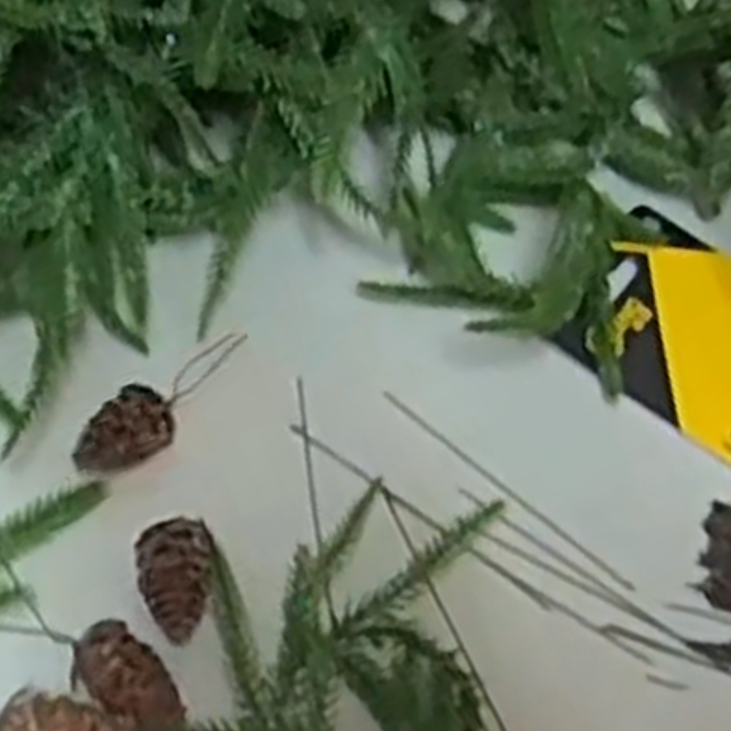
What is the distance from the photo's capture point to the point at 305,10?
0.45 meters

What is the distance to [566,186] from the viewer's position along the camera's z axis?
48.3 cm

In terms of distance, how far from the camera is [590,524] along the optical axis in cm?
45.4

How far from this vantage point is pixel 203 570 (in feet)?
1.34

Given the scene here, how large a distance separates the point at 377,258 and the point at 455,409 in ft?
0.22

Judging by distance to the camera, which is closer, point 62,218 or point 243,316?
point 62,218

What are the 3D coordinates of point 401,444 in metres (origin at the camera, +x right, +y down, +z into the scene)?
(0.012, 0.026, 0.460)

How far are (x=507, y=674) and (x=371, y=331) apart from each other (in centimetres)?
12.4

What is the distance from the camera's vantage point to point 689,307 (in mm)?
504

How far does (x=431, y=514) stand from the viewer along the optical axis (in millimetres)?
448

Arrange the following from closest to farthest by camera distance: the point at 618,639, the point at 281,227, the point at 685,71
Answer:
the point at 618,639, the point at 281,227, the point at 685,71

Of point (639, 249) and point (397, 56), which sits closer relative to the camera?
point (397, 56)

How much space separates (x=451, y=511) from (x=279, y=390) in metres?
0.07

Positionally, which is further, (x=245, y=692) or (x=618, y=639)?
(x=618, y=639)

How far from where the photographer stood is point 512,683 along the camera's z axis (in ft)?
1.39

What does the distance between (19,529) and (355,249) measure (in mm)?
162

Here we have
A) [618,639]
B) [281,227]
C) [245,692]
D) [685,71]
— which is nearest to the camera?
[245,692]

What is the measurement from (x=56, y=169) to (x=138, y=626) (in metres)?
0.14

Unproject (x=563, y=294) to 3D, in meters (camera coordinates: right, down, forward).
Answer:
(0.064, -0.023, 0.452)

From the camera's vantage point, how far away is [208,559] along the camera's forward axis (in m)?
0.42

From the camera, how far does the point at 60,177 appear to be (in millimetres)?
429

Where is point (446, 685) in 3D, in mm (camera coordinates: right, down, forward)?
(23, 92, 406)

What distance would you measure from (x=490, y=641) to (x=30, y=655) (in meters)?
0.14
